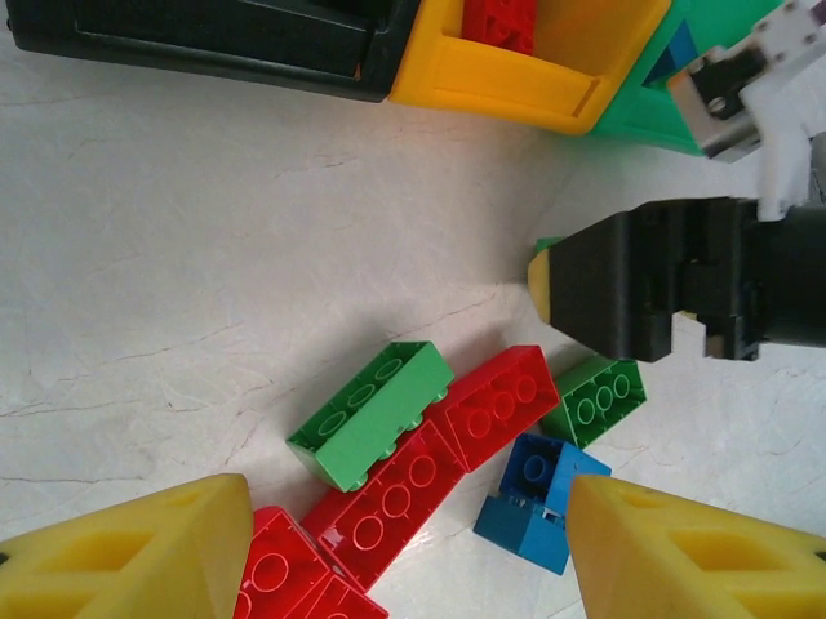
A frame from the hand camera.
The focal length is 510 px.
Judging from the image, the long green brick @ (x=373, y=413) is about 2.6 inches long.
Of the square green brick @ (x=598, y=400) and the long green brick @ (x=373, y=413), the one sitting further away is the square green brick.
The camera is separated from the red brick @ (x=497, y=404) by 9.3 inches.
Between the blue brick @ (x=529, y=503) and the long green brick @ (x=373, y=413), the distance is 3.9 inches.
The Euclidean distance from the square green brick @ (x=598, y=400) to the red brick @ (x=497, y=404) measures 2.9 inches.
